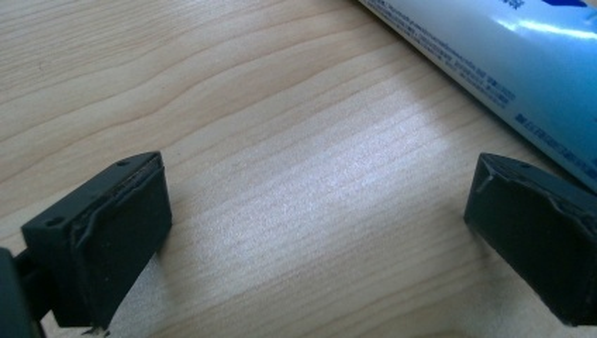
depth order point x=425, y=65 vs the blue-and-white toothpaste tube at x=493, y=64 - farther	point x=425, y=65
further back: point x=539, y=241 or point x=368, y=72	point x=368, y=72
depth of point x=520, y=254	7 cm
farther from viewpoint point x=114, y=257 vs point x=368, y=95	point x=368, y=95
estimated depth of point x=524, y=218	7 cm
